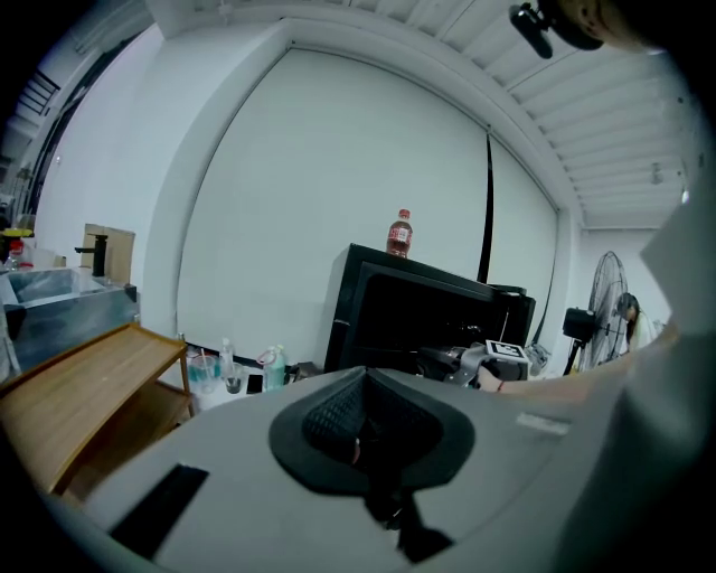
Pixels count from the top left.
Estimate the distance between the camera and the point at 355,290. In cm, please. Digits only.
Answer:
23.0
What's the z-distance of the point at 242,169 from the camera (cm)? Digits only.
Answer:
61.5
What's the depth of the point at 309,369 in this frame (cm)? Digits only.
Answer:
71.7
distance camera the point at 344,208
In cm, please. Digits only.
Answer:
75.3
The point at 228,379 vs the point at 476,155: is the first one farther from the camera? Reply YES or NO.
Answer:
NO
Checking: how far is the point at 430,238 from my camera right now (cm)? Digits only.
Answer:
89.1
Any idea how far the point at 430,238 is from the point at 228,379 (cm)? Digits only.
Answer:
123.5
